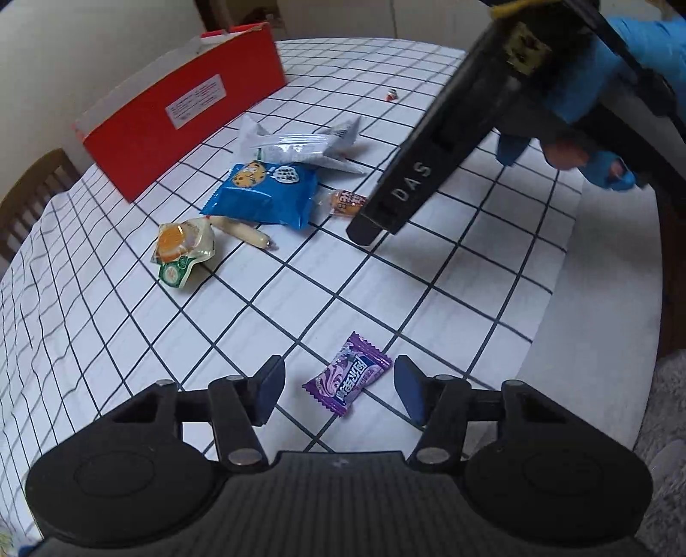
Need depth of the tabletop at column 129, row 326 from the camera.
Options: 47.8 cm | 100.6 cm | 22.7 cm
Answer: 22.7 cm
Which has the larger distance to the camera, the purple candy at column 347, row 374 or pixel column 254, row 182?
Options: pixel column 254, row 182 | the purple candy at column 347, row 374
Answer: pixel column 254, row 182
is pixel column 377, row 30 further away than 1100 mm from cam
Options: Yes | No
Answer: Yes
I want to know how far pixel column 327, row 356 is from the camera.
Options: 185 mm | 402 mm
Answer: 185 mm
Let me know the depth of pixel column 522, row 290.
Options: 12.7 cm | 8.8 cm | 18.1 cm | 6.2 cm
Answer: 18.1 cm
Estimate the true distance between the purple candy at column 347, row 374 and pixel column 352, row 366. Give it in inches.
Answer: 0.2 in.
